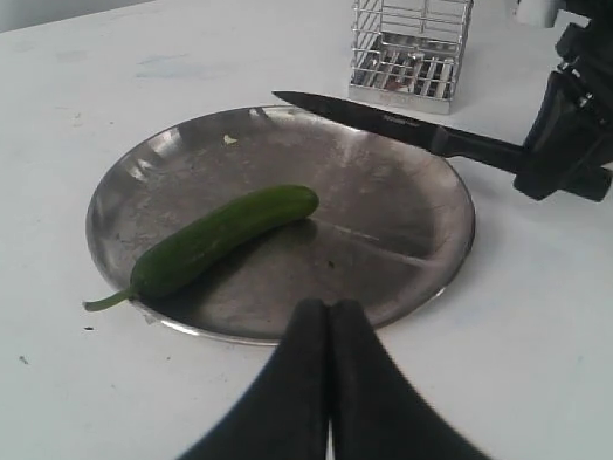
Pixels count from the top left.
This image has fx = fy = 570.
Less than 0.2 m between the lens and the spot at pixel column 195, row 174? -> No.
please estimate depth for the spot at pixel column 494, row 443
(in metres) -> Roughly 0.270 m.
